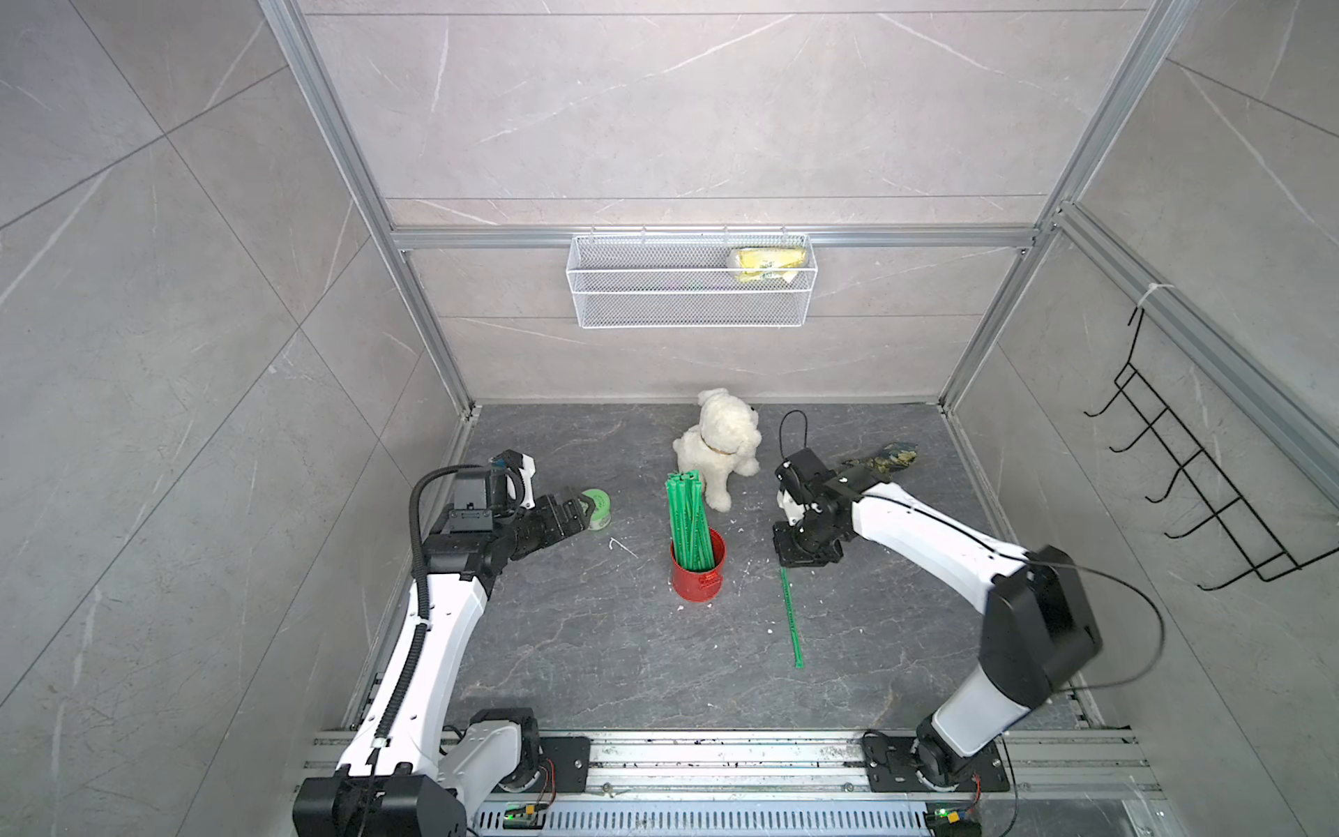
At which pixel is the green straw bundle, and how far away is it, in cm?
(694, 545), 86.3 cm
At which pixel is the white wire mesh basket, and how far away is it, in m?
(760, 280), 0.909 m
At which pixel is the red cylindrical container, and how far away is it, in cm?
(697, 586), 85.3 cm
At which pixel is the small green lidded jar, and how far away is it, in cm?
(601, 511), 99.1 cm
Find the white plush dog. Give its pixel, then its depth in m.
(724, 443), 0.945 m
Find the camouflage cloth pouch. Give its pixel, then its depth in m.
(895, 457), 1.073 m
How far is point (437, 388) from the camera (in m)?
1.185
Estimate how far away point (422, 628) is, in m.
0.473
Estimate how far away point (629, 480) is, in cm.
109.3
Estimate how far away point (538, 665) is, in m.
0.846
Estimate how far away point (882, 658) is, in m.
0.857
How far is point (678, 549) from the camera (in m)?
0.870
